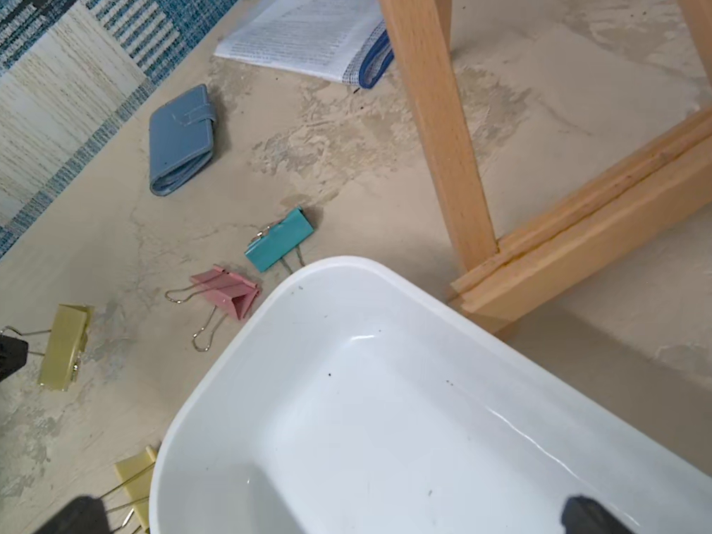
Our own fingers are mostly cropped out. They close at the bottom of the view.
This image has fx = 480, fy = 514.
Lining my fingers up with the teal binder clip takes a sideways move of 4.0 centimetres left.
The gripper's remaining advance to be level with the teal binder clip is 25.9 centimetres.
